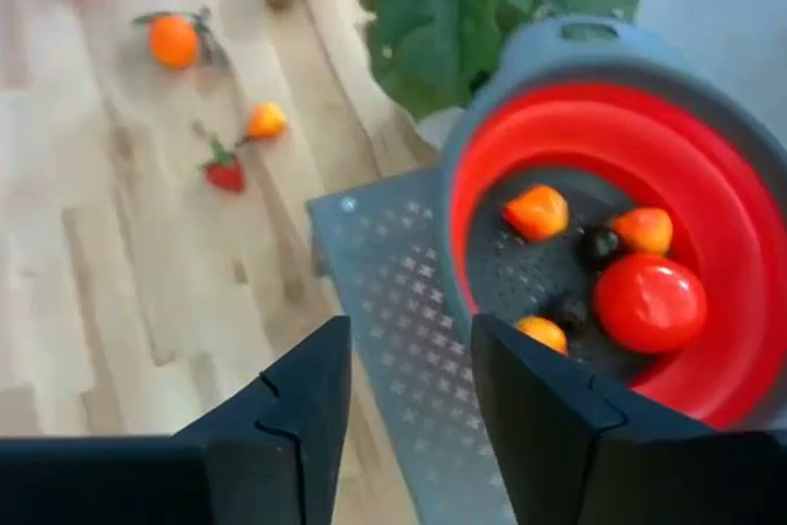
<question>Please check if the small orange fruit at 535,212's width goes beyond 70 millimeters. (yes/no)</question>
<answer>No</answer>
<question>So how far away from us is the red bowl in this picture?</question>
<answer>270 millimeters</answer>
